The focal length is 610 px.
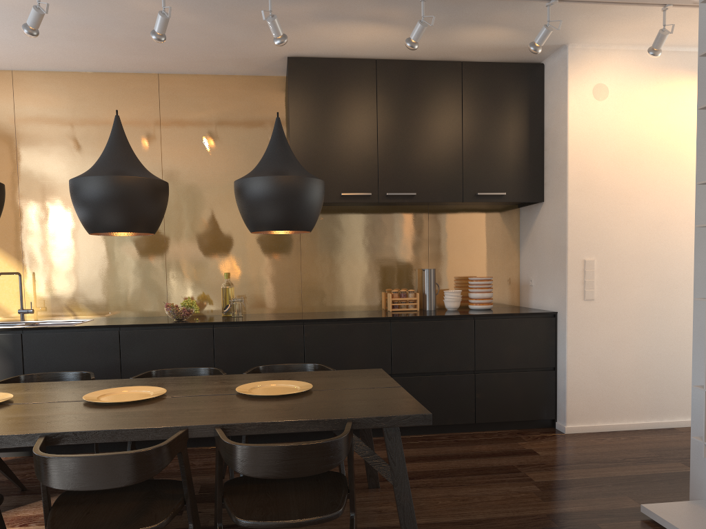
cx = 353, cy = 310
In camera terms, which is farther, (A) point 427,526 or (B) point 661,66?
(B) point 661,66

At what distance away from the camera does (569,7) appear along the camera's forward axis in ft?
12.0

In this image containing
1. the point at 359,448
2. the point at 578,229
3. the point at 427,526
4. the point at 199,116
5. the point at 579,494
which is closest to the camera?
the point at 359,448

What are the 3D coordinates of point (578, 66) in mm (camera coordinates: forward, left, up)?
(4314, -1598, 1727)

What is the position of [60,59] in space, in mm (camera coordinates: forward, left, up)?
(4404, 2114, 1813)

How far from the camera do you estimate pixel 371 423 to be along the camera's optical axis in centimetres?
231

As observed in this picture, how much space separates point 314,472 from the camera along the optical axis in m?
2.03

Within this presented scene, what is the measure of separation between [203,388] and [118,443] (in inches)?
66.5

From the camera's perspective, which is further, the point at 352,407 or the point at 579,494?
the point at 579,494

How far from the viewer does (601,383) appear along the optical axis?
4494 mm

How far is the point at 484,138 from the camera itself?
4.64 m

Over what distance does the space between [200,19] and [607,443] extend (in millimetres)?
3848

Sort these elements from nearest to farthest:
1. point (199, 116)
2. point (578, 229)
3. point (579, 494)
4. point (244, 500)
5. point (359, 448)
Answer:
point (244, 500) < point (359, 448) < point (579, 494) < point (578, 229) < point (199, 116)

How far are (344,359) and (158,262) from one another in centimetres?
172

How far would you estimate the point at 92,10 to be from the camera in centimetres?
360

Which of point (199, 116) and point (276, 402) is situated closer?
point (276, 402)

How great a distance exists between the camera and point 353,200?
14.9ft

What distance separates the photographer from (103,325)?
163 inches

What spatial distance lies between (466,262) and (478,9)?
2061 mm

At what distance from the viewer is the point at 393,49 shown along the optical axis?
171 inches

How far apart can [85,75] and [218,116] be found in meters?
1.04

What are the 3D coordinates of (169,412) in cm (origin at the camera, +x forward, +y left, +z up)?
(243, 73, -41)

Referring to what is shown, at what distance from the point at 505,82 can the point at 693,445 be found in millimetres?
2920
